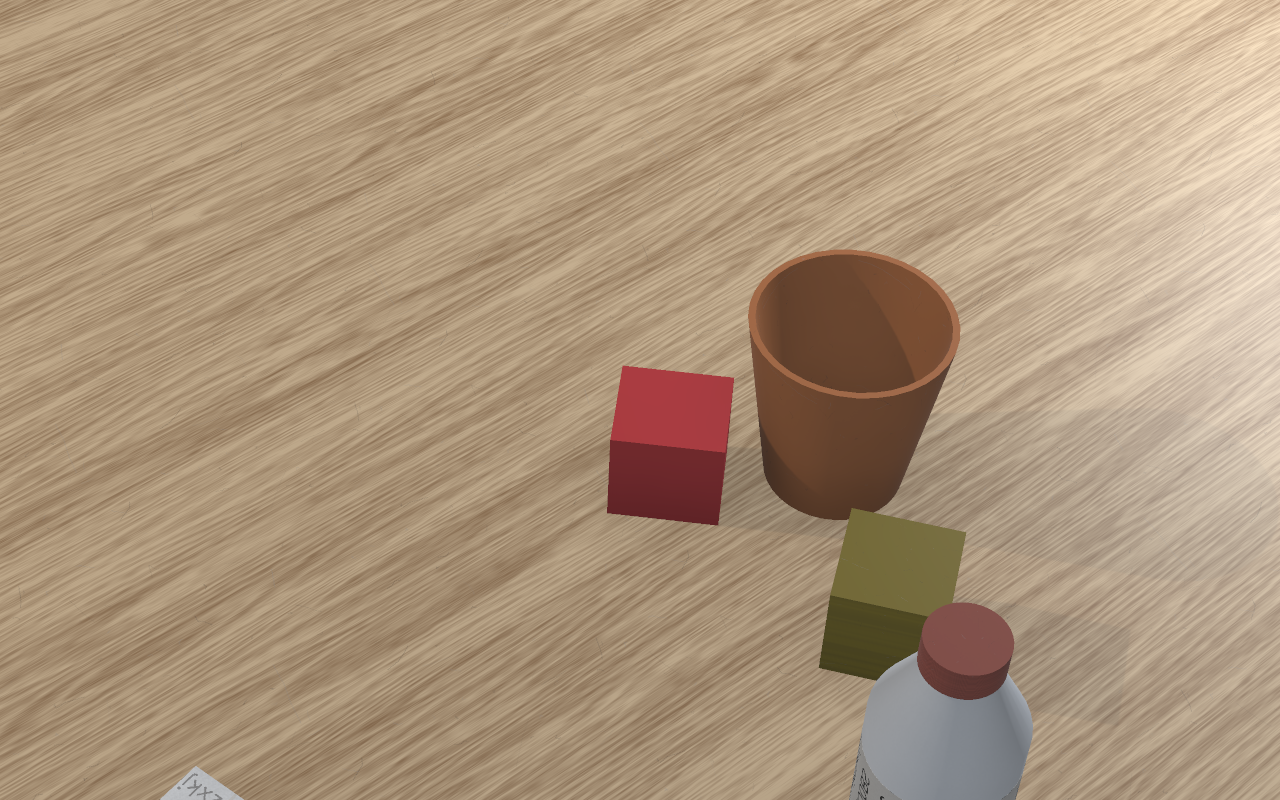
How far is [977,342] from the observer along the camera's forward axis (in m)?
1.053

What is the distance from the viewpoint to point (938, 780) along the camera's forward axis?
0.762 m

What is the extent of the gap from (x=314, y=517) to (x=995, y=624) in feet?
1.080

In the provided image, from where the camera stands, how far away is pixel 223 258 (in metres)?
1.071

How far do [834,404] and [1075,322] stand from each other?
0.665ft

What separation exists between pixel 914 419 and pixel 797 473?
0.057 meters

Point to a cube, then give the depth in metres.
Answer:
(886, 591), 0.890 metres

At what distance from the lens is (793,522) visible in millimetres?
974

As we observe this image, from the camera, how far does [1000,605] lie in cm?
94.7

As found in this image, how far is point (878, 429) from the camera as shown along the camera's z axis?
92.3cm

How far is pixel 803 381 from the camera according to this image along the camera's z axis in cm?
90.8

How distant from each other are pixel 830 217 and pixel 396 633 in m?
0.319

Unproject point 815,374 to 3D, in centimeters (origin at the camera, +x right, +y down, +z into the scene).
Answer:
(7.6, -1.1, 99.7)

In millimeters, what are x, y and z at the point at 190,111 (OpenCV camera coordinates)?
(-222, -143, 1144)

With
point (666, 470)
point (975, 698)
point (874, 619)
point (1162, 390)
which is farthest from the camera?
point (1162, 390)

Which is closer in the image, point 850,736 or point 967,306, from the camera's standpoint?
point 850,736

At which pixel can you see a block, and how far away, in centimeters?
(669, 445), 93.9 centimeters

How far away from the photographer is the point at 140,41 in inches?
46.47

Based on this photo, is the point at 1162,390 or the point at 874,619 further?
the point at 1162,390
